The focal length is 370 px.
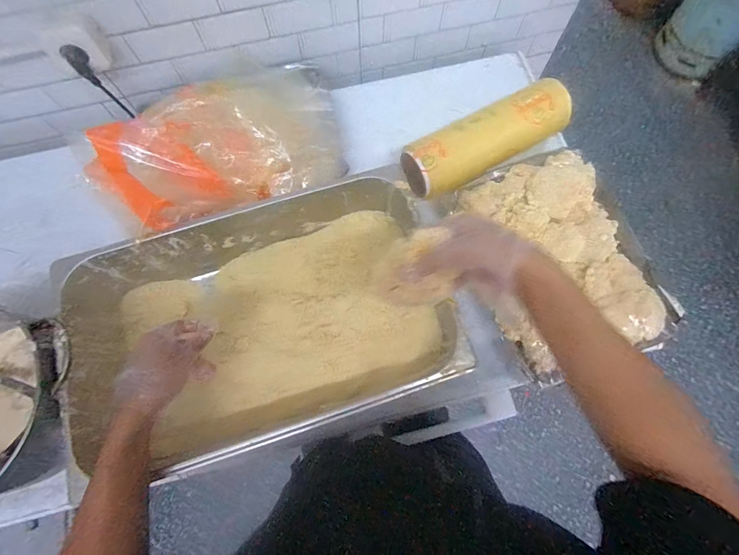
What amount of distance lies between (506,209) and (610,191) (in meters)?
1.244

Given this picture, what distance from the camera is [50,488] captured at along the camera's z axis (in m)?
0.571

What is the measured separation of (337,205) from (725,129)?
1575 millimetres

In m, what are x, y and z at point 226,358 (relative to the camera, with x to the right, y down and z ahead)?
(-0.217, 0.124, 0.565)

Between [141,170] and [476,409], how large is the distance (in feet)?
2.031

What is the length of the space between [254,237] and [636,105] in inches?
71.63

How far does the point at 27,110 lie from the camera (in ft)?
2.335

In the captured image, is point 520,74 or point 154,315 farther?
point 520,74

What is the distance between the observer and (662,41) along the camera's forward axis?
154.0 centimetres

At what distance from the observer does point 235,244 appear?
0.585 meters

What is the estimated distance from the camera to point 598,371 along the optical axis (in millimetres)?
334

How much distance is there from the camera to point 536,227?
57.1 cm

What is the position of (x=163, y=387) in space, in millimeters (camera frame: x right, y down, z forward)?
(-236, 126, 426)

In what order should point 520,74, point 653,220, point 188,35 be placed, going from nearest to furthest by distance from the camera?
point 188,35, point 520,74, point 653,220

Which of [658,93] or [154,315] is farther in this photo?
[658,93]

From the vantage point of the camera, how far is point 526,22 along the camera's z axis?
29.88 inches

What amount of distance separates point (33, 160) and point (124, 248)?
443mm

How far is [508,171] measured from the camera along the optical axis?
24.69 inches

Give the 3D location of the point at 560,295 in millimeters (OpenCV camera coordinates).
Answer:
(178, 17, 348)

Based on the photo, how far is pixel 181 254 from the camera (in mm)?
555

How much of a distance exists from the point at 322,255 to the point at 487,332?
29.7 centimetres

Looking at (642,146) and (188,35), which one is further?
(642,146)

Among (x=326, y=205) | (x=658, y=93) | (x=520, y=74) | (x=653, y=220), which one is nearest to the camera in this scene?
(x=326, y=205)
